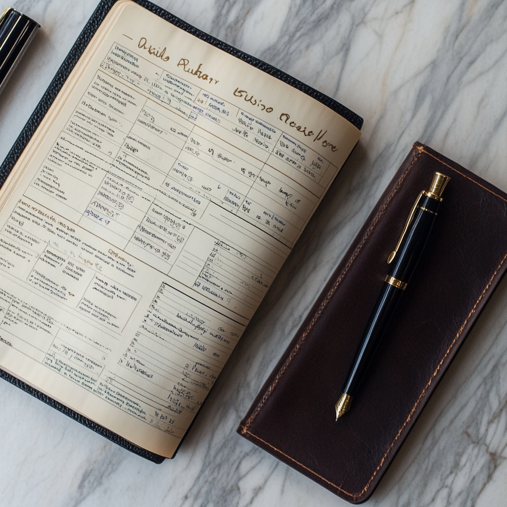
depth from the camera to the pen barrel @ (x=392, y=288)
28cm

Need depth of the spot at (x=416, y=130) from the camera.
30cm

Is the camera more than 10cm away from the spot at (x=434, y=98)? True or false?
True

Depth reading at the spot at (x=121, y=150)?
29cm

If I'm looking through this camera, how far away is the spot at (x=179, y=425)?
29cm

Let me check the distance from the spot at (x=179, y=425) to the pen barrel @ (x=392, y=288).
12cm

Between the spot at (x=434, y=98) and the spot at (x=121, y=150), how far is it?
16cm

